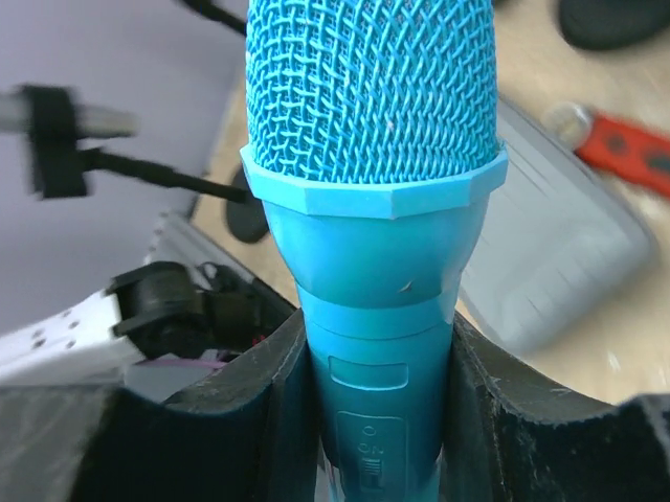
<question>From the camera, how far is pixel 414,89, in meters? A rough figure will do.</question>
<answer>I'd say 0.07m.</answer>
<question>what depth is pixel 337,281 at
Answer in meters. A rough figure will do.</question>
<answer>Depth: 0.08m.</answer>
<question>which is deeper pixel 206,174 or pixel 354,211</question>
<answer>Pixel 206,174, I'd say.</answer>
<question>Relative to the camera, is pixel 308,132 nearer than pixel 149,38? (Y/N)</question>
<answer>Y</answer>
<question>Work out how far pixel 149,38 is from pixel 337,281. Answer in meters. A rough figure will do.</question>
<answer>Approximately 0.69m.</answer>
<question>how far pixel 308,132 from pixel 224,71
Answer in meters. A rough figure will do.</question>
<answer>roughly 0.72m</answer>
<question>From the camera, how far is pixel 224,71, in meters? A rough figure will do.</question>
<answer>About 0.72m.</answer>
